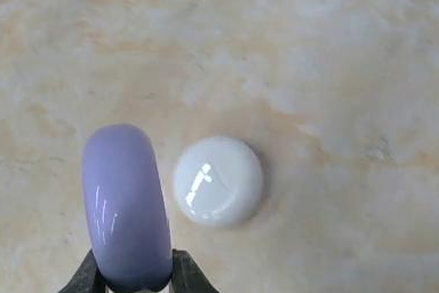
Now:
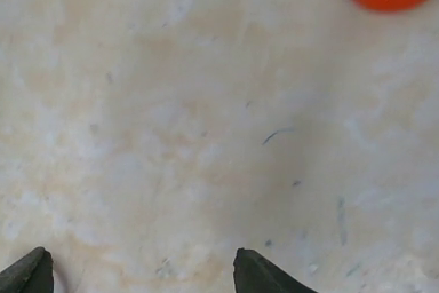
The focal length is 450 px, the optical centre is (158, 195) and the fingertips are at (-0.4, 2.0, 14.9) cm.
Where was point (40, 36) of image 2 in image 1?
out of view
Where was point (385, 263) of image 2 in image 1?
out of view
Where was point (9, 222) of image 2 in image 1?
[191, 83]
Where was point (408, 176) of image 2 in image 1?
out of view
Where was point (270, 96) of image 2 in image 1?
out of view
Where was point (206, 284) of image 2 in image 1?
[433, 172]
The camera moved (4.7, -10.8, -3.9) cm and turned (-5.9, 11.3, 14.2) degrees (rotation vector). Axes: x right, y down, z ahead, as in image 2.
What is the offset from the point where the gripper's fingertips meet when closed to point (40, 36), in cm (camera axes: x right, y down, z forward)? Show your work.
Same point in image 1: out of view, so can't triangulate
Depth by eye ≈ 28.0 cm
Right of the camera = (x - centre x) × depth / focal length = (40 - 158) × 28.0 / 450 = -7.3 cm
Down from the camera = (y - centre y) × depth / focal length = (36 - 195) × 28.0 / 450 = -9.9 cm
Offset = (right, down, depth) - fingertips = (-7.3, -9.9, 28.0) - (-0.4, 2.0, 14.9) = (-6.9, -11.9, 13.1) cm
Between the fingers? no
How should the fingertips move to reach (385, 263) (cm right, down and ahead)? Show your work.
Same point in image 1: out of view, so can't triangulate
Depth by eye ≈ 22.4 cm
Right of the camera = (x - centre x) × depth / focal length = (385 - 158) × 22.4 / 450 = 11.3 cm
Down from the camera = (y - centre y) × depth / focal length = (263 - 195) × 22.4 / 450 = 3.4 cm
Offset = (right, down, depth) - fingertips = (11.3, 3.4, 22.4) - (-0.4, 2.0, 14.9) = (11.7, 1.4, 7.5) cm
Between the fingers? no
